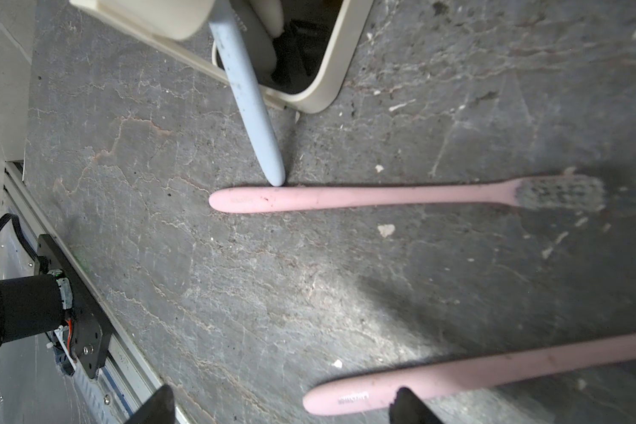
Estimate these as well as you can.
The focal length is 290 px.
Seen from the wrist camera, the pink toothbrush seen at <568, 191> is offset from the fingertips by 3.8 inches to the right.
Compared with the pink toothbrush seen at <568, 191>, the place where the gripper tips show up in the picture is lower.
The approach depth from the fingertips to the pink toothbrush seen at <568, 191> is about 1.3 inches.
